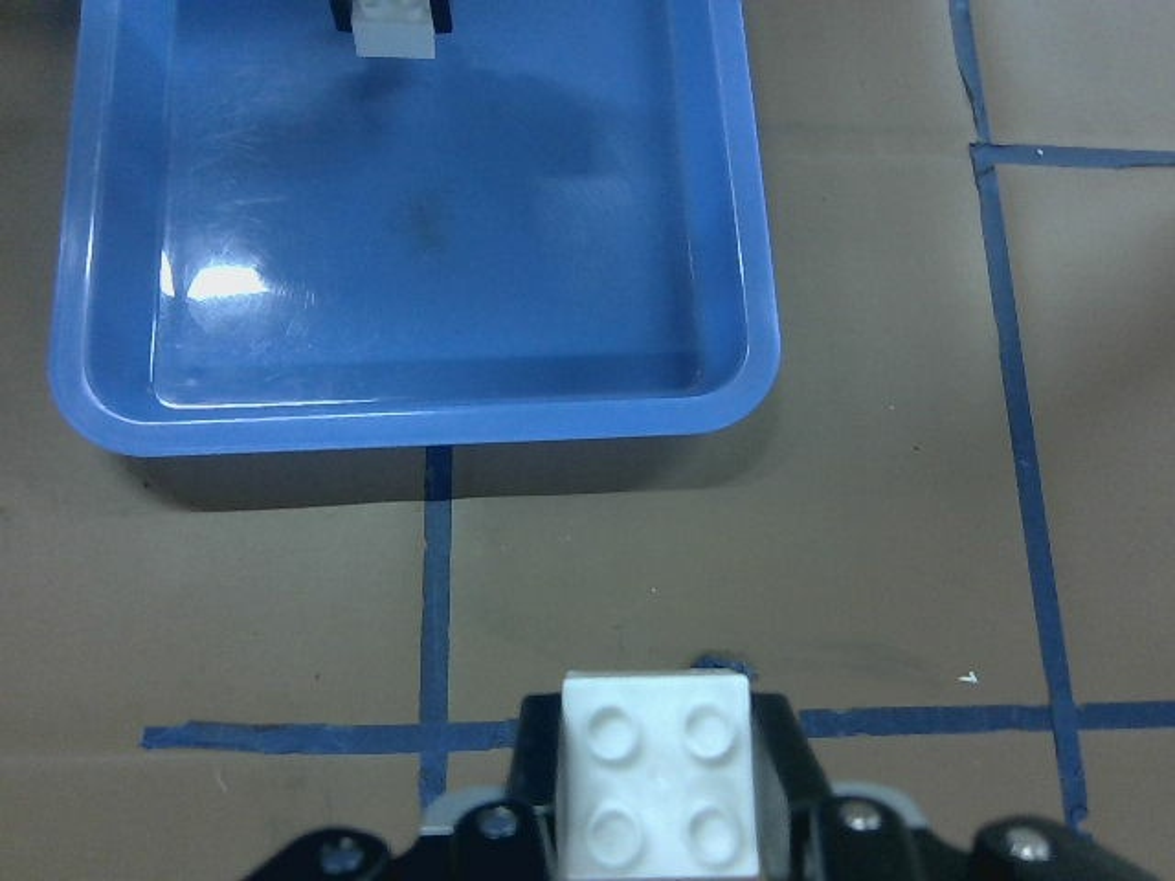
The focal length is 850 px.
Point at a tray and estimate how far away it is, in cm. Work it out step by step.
Pixel: (744, 278)
Endpoints: (59, 249), (770, 249)
Apparent span = 770 − 59 = 711 px
True span ≈ 26.1 cm
Distance = focal length × true span / apparent span = 850 × 26.1 / 711 = 31.2 cm
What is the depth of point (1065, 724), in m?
0.325
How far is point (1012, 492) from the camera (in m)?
0.345
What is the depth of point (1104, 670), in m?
0.331
